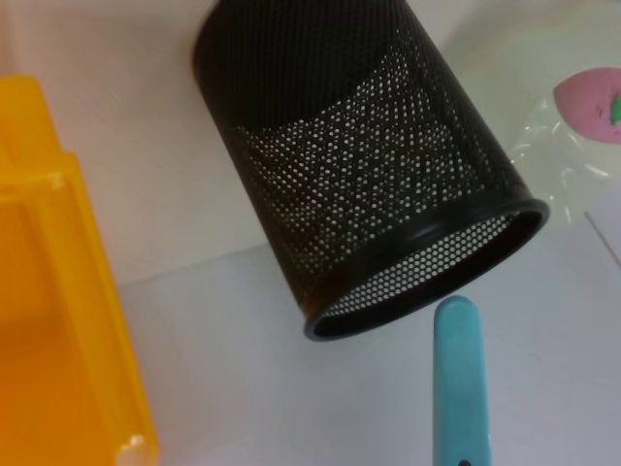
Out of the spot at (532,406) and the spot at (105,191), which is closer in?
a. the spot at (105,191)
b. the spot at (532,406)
a
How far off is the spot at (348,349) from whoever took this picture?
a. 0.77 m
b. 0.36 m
b
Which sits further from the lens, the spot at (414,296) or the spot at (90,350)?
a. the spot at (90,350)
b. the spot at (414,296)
b
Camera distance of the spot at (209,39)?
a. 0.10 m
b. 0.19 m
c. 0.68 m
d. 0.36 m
b
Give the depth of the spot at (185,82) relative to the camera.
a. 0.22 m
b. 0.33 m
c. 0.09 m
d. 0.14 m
a
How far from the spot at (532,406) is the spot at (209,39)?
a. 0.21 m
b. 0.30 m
b
